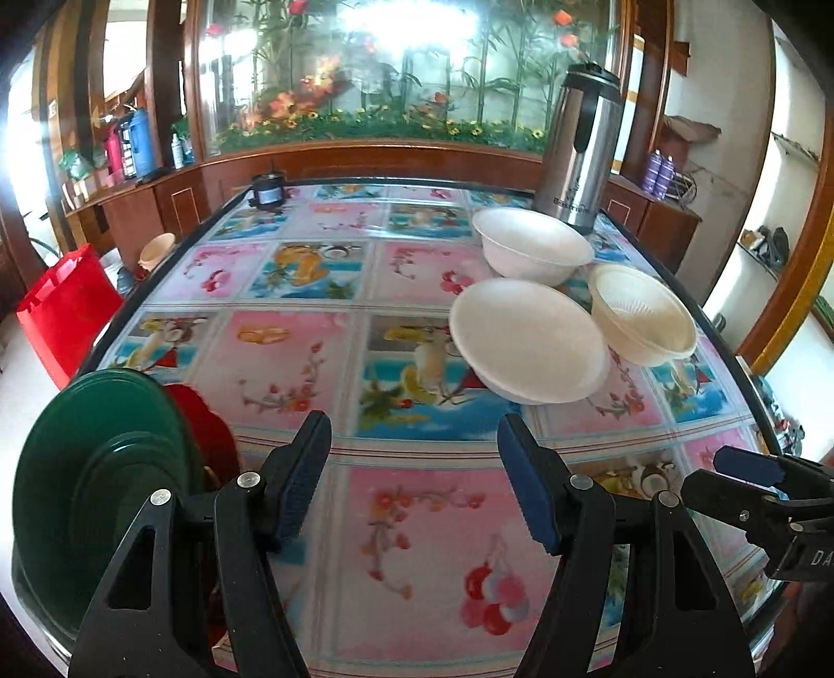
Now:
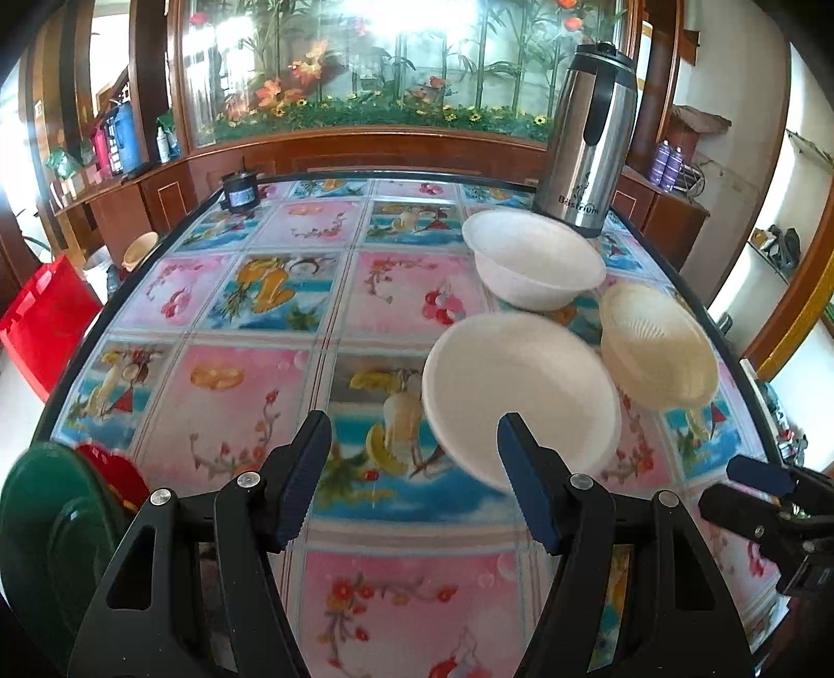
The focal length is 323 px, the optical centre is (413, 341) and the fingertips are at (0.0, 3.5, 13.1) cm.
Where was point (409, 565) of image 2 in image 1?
[443, 477]
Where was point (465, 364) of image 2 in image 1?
[481, 316]
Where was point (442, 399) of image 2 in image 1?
[462, 346]
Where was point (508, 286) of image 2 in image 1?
[511, 264]
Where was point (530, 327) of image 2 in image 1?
[530, 291]
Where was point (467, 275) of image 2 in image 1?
[477, 260]
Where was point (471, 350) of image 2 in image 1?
[484, 306]
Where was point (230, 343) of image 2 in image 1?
[274, 308]
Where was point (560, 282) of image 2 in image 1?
[555, 260]
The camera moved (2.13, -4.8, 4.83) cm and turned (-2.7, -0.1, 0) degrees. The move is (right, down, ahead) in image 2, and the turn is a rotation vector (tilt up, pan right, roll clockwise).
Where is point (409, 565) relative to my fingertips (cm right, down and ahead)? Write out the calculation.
In image 1: (443, 477)
Lens distortion: too large to triangulate
Depth by eye ≈ 14.8 cm
Right of the camera ≈ -0.2 cm
Down from the camera ≈ 12.4 cm
From the fingertips = (right, down, depth) − fingertips = (-0.2, 12.4, 14.8) − (0.0, 3.5, 13.1) = (-0.2, 8.9, 1.7) cm
Between the fingers? no
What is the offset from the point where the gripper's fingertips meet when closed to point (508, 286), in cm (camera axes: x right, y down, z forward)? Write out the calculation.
In image 1: (511, 264)
Lens distortion: too large to triangulate
Depth by eye ≈ 26.7 cm
Right of the camera ≈ 8.2 cm
Down from the camera ≈ -4.8 cm
From the fingertips = (right, down, depth) − fingertips = (8.2, -4.8, 26.7) − (0.0, 3.5, 13.1) = (8.2, -8.3, 13.6) cm
Between the fingers? no
